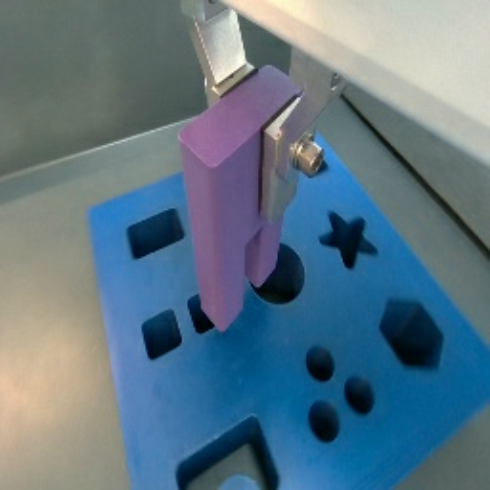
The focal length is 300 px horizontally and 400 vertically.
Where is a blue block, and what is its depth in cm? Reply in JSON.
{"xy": [351, 366], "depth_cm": 19.1}
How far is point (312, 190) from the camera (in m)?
0.268
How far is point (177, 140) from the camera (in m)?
0.393
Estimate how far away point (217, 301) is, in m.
0.164
